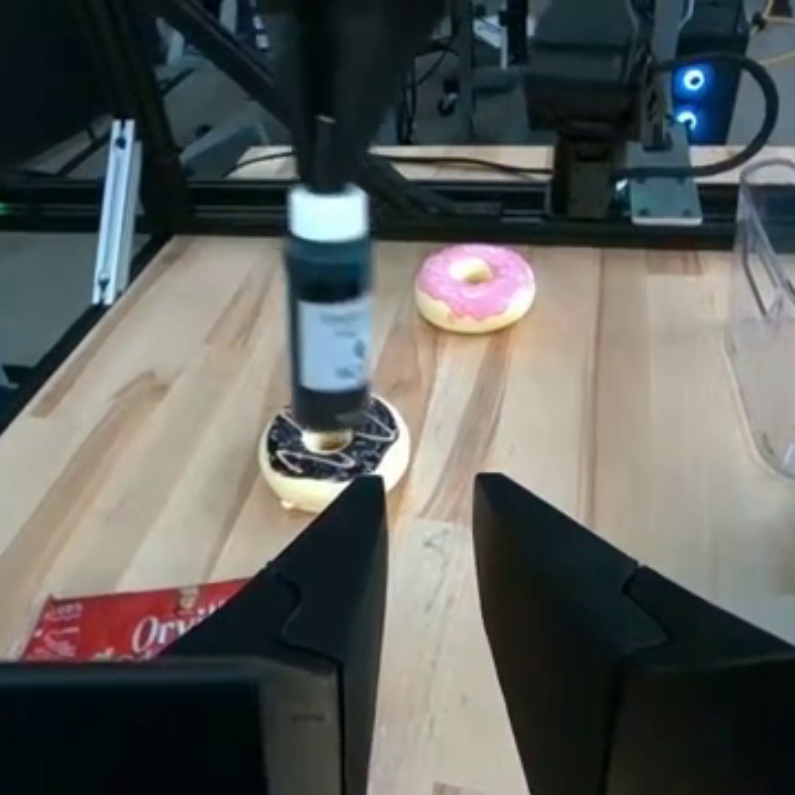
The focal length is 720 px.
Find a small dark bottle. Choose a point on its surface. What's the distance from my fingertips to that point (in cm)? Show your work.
Where the fingertips would meet: pixel (446, 515), depth: about 10.9 cm
Small dark bottle: pixel (327, 217), depth: about 25.3 cm
Ahead = object depth - fingertip depth = 25.3 - 10.9 = 14.4 cm
Right of the fingertips: about -2.8 cm
Down from the fingertips: about -8.0 cm
Total distance = sqrt(ahead^2 + right^2 + down^2) = sqrt(14.4^2 + (-2.8)^2 + (-8.0)^2) = 16.7 cm
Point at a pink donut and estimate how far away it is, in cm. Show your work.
Position in the image: (475, 277)
Opposite edges: (416, 283), (533, 283)
Apparent size = 533 - 416 = 117 px
Physical size: about 8.0 cm
Depth = focal length * physical size / apparent size = 720 * 8.0 / 117 = 49.2 cm
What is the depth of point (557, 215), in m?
0.561
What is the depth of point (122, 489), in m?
0.420
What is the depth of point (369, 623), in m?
0.076
